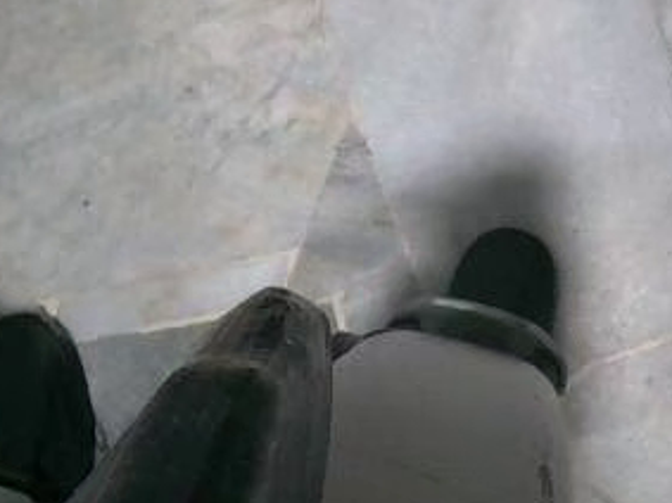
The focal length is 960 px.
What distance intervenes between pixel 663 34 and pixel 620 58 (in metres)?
0.030

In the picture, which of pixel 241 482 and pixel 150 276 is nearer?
pixel 241 482

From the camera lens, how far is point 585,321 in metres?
0.615

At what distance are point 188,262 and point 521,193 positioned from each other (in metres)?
0.228

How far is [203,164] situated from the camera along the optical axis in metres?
0.670

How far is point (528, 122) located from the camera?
62.1 cm

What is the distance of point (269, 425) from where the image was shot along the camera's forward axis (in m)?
0.073

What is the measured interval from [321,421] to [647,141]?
55.5 cm

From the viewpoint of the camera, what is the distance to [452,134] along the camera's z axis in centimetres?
63.2

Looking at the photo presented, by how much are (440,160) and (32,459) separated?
33.9cm

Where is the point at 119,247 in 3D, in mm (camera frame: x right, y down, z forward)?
(-146, -2, 683)

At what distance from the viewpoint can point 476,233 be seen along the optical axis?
63.0cm

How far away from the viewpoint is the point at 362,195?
64.6 cm

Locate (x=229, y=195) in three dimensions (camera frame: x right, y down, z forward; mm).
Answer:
(-71, -37, 666)

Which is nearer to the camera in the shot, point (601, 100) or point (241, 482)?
point (241, 482)

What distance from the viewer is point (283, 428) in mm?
76

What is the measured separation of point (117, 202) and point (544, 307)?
0.298 meters

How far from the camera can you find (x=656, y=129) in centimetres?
60.4

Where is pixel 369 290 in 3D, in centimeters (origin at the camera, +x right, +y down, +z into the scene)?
(2.3, 2.6, 64.5)

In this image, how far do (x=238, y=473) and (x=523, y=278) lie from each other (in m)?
0.543

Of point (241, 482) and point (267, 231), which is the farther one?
point (267, 231)
